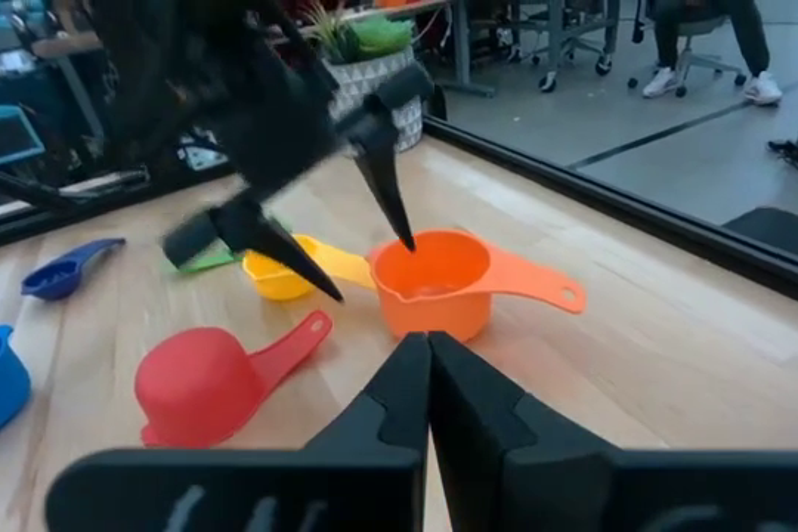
Query: Which way across the photo must the red cup at 206,383 be dragged so that it reaches the orange cup at 439,281? Answer right or left.
Result: right
Query: can you tell me if the red cup at 206,383 is down or up from the orange cup at 439,281 in the picture?
Result: down
Query: Say the robot moves its gripper 30 cm forward in the direction it's pointing. Would the fingertips end up short of where they'd be level with the red cup at 206,383?
Result: Nope
